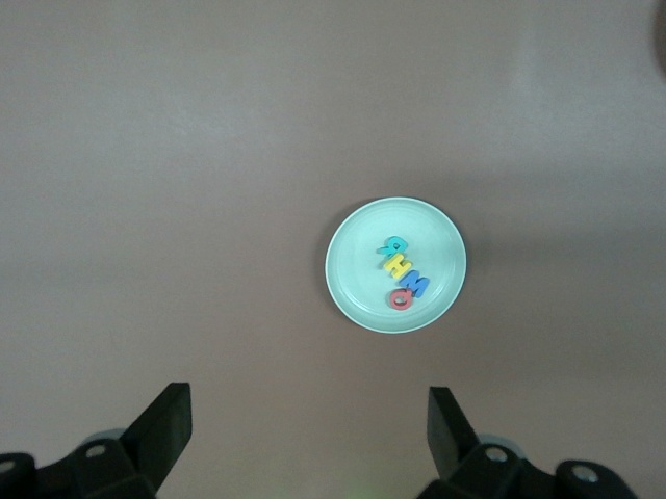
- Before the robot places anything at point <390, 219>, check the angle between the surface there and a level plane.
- Approx. 4°.
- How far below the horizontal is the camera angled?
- Approx. 77°.
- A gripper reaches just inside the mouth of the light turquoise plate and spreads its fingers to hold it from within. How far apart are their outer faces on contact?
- Approx. 7 inches.
